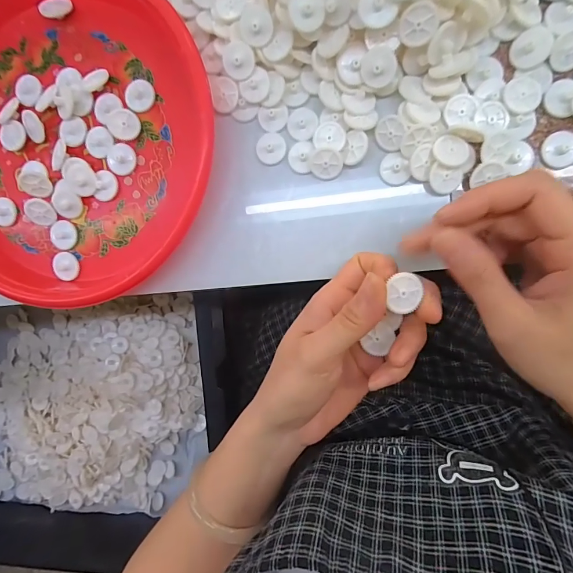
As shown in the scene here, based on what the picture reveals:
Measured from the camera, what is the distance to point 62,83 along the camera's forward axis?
0.28 metres

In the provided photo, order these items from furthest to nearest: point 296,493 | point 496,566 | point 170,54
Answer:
point 170,54 → point 296,493 → point 496,566

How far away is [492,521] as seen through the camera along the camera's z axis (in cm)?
18.2

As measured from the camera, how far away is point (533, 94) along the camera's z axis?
225mm

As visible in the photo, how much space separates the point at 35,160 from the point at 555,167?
1.194 ft

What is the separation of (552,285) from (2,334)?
0.66 meters

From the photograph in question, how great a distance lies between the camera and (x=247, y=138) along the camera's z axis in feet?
0.87

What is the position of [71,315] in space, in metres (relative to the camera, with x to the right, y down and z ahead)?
(-0.298, 0.040, 0.516)

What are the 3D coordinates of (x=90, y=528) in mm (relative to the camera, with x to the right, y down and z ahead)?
(-287, 356, 548)

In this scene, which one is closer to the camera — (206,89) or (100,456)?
(206,89)

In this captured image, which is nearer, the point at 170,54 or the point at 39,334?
the point at 170,54

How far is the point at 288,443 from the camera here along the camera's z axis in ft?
0.78

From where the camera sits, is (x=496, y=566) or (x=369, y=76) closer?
(x=496, y=566)

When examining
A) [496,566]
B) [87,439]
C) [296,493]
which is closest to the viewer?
[496,566]

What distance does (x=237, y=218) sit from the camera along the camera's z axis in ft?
0.87

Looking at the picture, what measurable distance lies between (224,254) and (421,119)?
0.517 ft

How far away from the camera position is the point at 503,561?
16.9cm

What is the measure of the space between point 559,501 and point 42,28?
450 millimetres

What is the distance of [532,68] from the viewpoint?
224mm

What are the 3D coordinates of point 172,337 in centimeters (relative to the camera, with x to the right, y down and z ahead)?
(-14.2, 6.3, 46.6)

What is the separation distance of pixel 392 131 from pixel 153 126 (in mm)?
168

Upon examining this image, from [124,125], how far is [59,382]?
0.39m

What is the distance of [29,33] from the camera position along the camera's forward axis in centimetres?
28.2
